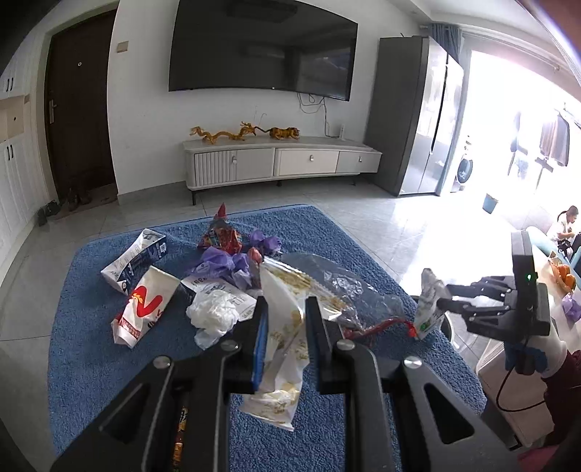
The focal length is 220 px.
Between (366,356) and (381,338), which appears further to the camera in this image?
(381,338)

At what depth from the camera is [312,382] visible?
22.1 centimetres

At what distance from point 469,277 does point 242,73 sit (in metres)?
2.143

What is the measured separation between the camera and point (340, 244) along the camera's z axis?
1.430ft

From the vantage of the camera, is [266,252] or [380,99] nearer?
[266,252]

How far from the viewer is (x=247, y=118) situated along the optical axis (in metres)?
1.498

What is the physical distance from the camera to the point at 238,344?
0.079 metres

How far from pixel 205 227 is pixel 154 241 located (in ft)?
0.389

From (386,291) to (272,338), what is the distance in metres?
0.297

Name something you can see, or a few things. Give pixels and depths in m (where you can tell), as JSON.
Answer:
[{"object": "carton", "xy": [136, 258], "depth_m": 0.295}, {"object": "blue cloth-covered table", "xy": [84, 349]}, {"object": "red-and-white bag", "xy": [143, 305], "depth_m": 0.247}, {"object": "TV cabinet", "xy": [280, 162], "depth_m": 1.591}]

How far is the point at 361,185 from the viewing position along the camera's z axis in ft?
7.033

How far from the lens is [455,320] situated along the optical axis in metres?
0.849

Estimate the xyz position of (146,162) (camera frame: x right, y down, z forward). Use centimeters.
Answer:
(-104.9, -61.0, 133.3)

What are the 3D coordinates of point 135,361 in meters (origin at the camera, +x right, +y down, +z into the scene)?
(-0.188, 0.144, 0.200)

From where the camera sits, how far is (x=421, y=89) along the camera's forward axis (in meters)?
1.352

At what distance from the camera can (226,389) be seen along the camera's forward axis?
6.1cm

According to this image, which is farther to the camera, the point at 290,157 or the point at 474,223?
the point at 474,223

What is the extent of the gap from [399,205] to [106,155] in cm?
285.8
